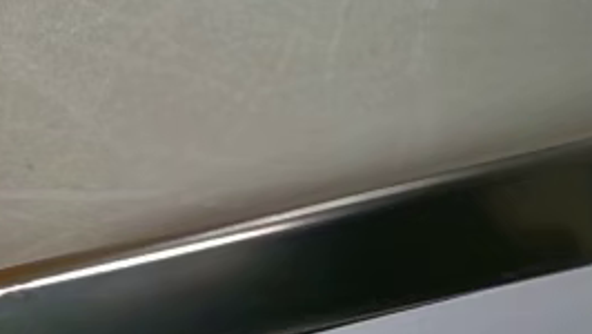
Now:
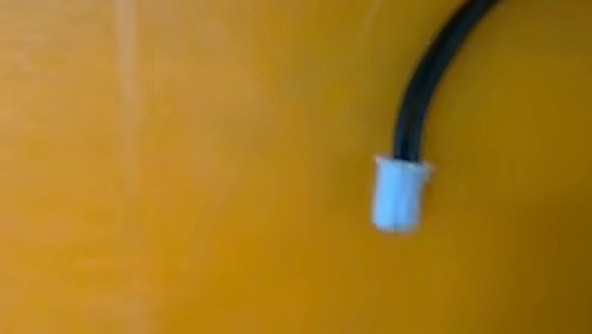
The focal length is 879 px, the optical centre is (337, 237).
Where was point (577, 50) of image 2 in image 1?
out of view
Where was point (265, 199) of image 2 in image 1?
out of view
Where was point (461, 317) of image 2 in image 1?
out of view
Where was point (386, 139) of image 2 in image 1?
out of view
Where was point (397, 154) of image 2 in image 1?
out of view
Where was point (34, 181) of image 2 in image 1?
out of view
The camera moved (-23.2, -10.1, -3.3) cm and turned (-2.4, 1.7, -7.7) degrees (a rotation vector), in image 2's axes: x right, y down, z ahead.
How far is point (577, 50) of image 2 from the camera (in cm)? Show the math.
In image 1: out of view, so can't triangulate
Estimated depth ≈ 10.3 cm
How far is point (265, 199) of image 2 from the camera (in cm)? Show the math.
In image 1: out of view, so can't triangulate
Estimated depth ≈ 10.9 cm
